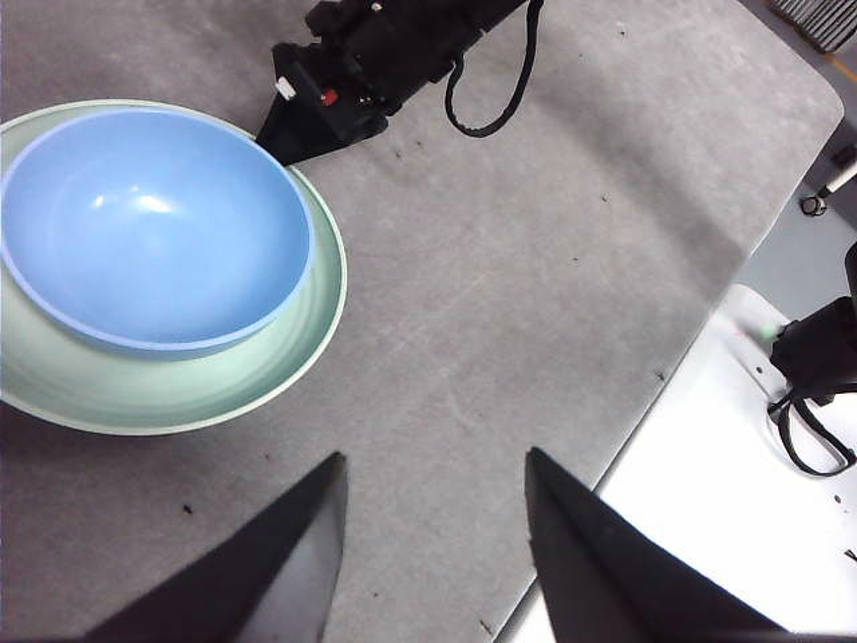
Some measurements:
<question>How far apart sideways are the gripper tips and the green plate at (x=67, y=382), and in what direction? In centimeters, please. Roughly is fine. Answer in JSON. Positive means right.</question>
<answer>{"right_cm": -16}</answer>
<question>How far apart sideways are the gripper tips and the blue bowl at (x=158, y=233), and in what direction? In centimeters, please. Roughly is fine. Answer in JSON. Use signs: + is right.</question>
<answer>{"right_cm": -15}</answer>
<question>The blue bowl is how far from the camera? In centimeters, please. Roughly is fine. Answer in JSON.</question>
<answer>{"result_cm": 32}</answer>
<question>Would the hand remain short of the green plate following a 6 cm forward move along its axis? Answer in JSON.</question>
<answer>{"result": true}</answer>
